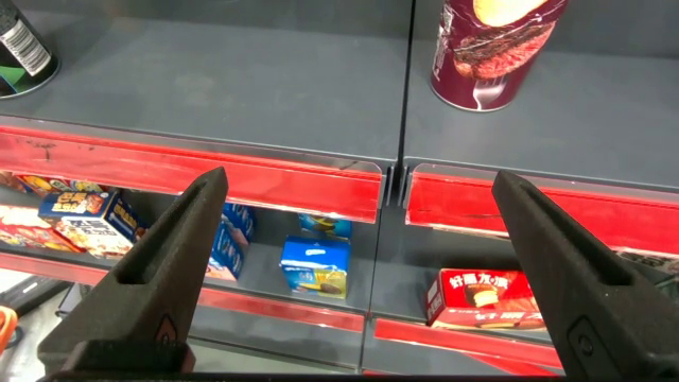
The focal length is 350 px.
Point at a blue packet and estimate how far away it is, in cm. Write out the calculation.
Pixel: (315, 265)
Endpoints: (280, 263), (347, 270)
Apparent size = √((347 − 280)² + (270 − 263)²) = 67 px
Actual size ≈ 10.1 cm
Depth = focal length × actual size ÷ apparent size = 350 × 10.1 ÷ 67 = 52.8 cm
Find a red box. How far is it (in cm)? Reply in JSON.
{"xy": [488, 298], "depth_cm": 49.4}
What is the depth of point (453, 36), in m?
0.228
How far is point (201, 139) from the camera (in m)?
0.259
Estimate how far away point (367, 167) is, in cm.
24.3
